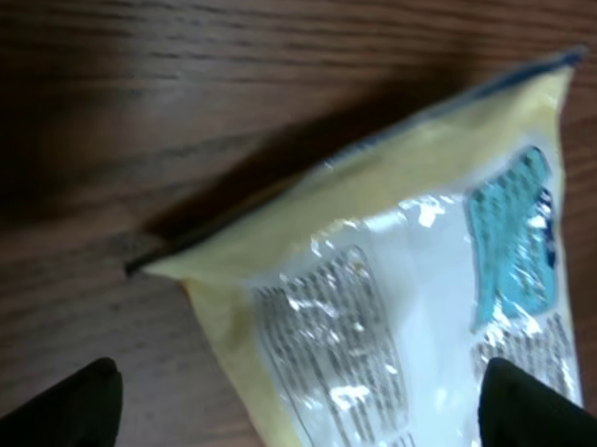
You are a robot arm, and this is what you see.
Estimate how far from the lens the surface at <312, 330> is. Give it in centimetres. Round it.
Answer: About 12 cm
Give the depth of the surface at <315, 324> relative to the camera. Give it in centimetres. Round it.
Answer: About 12 cm
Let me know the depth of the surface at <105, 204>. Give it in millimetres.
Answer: About 122 mm
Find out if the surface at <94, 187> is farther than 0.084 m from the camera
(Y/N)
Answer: Y
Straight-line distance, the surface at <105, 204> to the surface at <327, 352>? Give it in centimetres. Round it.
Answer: About 7 cm
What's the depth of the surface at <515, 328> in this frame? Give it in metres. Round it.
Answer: About 0.15 m
